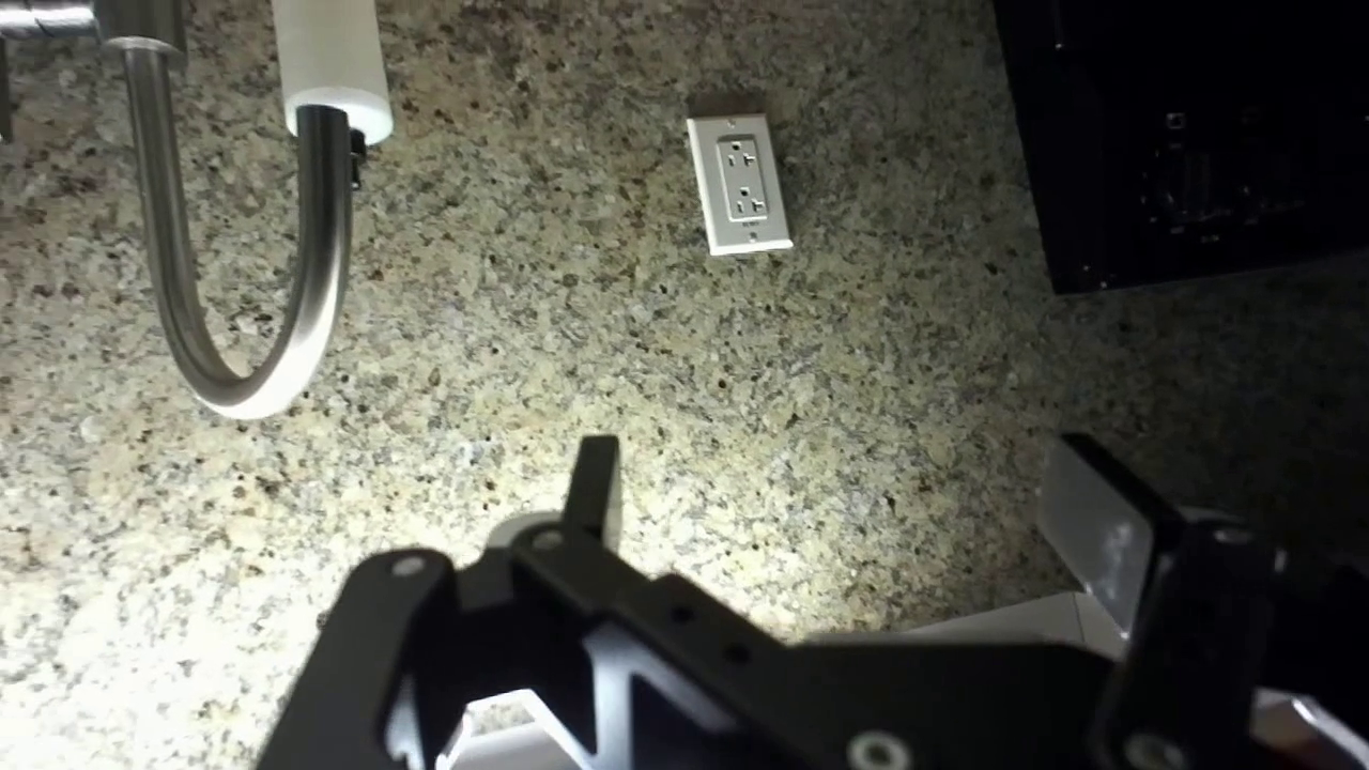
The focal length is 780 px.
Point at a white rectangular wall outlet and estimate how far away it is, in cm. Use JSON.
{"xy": [729, 140], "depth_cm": 64.2}
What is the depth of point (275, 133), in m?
0.566
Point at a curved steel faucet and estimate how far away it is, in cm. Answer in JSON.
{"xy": [140, 35], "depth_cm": 48.7}
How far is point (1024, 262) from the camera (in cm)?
69.8
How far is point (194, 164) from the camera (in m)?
0.551
